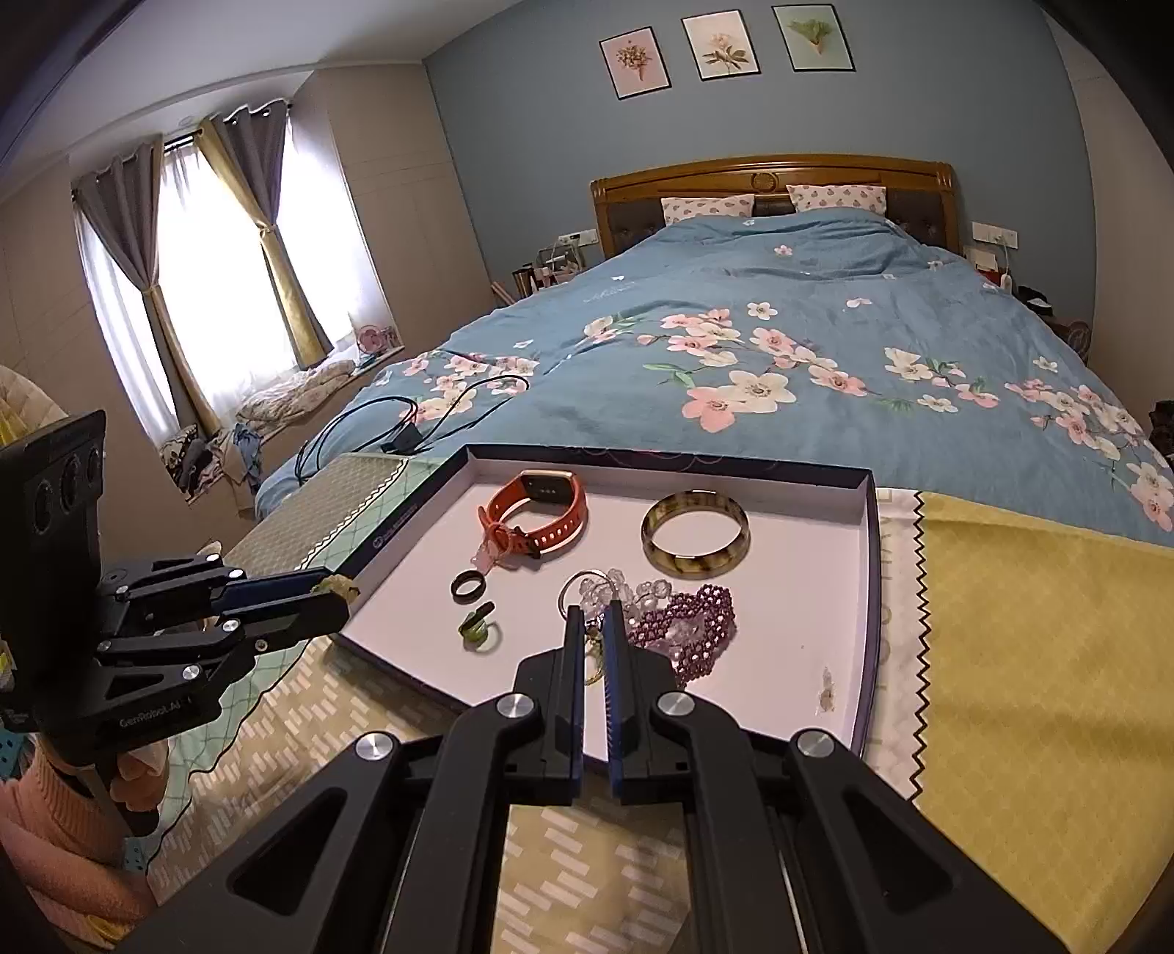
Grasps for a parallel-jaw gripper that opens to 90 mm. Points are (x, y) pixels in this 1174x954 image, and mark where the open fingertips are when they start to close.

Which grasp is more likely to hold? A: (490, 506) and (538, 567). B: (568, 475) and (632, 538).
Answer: A

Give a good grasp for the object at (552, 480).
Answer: [[478, 540], [596, 501]]

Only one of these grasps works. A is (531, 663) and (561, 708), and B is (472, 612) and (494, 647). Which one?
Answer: B

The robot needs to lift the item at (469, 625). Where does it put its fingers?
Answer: [[469, 605], [500, 653]]

